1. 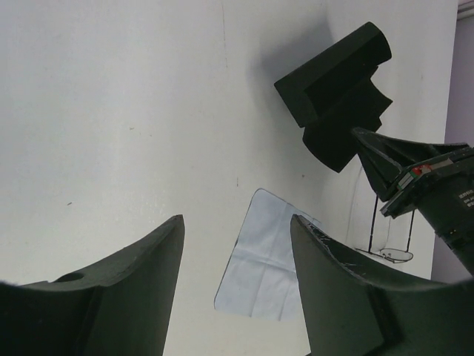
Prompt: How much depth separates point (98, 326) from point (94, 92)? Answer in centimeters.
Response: 14.4 cm

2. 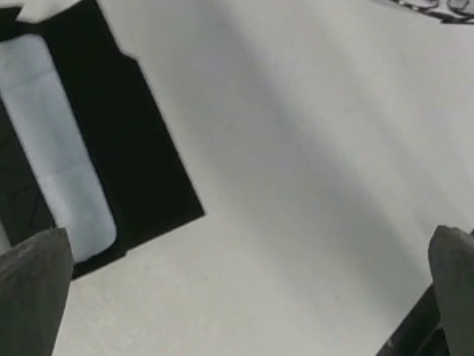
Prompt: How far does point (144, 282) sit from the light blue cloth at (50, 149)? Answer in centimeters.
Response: 10.0 cm

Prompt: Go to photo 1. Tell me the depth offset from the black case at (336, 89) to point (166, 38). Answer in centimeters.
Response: -8.4 cm

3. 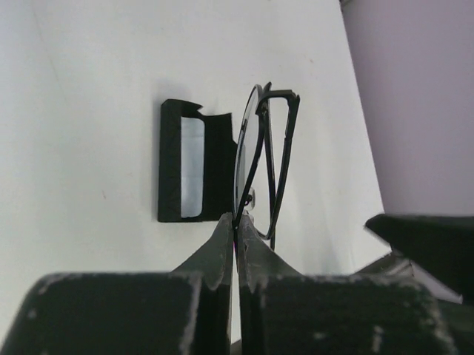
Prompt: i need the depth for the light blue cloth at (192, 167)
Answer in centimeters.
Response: 40.4 cm

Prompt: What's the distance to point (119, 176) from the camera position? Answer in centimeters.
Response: 35.1 cm

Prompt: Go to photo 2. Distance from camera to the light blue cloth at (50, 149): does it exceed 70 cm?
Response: no

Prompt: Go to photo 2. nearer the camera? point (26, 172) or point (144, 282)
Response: point (26, 172)

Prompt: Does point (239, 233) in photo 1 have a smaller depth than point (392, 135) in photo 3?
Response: yes

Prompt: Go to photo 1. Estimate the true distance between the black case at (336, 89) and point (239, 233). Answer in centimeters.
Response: 19.1 cm

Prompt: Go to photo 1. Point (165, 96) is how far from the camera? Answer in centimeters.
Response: 23.9 cm

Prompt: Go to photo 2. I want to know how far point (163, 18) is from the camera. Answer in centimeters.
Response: 45.6 cm

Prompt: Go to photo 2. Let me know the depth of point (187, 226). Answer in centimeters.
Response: 42.4 cm

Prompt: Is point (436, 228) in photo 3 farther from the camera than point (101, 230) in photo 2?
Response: no

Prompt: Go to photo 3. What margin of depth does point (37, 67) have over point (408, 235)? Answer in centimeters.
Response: 15.6 cm

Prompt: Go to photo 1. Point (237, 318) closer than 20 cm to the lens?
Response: no

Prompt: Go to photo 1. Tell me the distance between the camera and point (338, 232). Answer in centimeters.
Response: 42.5 cm

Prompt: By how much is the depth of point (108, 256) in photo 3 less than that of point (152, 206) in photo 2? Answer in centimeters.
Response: 5.6 cm

